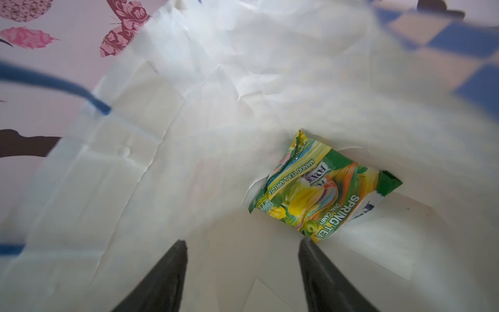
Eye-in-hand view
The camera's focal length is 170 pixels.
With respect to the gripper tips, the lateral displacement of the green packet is 8.4 cm to the right.
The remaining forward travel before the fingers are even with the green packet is 10.1 cm.
